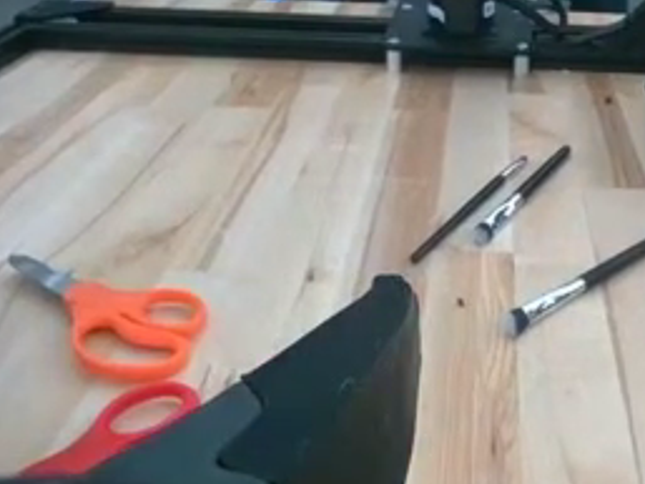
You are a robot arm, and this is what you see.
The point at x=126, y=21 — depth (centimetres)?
77.8 centimetres
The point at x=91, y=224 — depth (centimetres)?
48.7 centimetres
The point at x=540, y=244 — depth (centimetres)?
43.4 centimetres
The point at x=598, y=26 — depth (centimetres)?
71.8 centimetres
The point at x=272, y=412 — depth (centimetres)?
7.1 centimetres
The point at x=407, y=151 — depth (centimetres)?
54.5 centimetres
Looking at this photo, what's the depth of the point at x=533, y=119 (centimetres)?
58.1 centimetres
